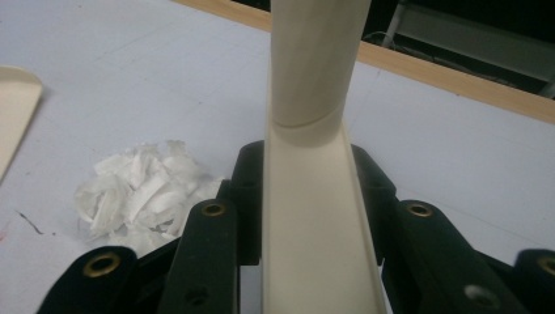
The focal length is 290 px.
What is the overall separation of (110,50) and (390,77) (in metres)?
0.284

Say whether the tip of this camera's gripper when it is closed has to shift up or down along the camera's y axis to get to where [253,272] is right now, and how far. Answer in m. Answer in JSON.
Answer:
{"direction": "down", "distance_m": 0.050}

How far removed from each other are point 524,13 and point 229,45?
4.713 feet

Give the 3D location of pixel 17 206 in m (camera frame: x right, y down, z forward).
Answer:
(-0.147, 0.028, 0.161)

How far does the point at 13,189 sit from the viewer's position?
168 mm

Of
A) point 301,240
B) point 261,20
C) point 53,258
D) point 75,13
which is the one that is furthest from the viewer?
point 261,20

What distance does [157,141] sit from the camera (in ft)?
0.668

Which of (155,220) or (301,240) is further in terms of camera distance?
(155,220)

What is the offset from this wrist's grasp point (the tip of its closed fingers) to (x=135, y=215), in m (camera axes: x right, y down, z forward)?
(-0.081, 0.023, 0.032)

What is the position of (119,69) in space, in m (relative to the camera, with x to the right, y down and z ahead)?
(-0.144, -0.079, 0.259)

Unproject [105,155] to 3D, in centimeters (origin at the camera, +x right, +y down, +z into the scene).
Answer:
(-11.6, -0.1, 19.1)

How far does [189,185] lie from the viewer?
0.575 feet

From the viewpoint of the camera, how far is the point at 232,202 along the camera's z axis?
80mm

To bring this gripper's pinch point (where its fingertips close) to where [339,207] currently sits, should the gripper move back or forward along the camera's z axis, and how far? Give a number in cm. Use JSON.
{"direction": "back", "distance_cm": 3.4}

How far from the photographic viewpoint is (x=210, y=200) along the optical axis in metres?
0.076

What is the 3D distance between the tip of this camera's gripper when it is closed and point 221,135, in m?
0.116

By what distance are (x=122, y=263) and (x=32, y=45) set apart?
322 millimetres

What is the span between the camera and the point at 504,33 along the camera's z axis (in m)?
1.229

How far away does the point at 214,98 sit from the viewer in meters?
0.243

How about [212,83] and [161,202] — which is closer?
[161,202]

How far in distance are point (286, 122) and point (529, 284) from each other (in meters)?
0.071

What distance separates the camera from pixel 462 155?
0.737 ft

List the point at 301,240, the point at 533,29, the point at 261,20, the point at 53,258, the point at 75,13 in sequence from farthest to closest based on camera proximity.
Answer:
1. the point at 533,29
2. the point at 261,20
3. the point at 75,13
4. the point at 53,258
5. the point at 301,240

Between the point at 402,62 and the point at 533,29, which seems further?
the point at 533,29

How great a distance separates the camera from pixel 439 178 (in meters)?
0.205

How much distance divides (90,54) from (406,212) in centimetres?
31.2

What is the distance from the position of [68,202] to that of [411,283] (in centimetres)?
18.3
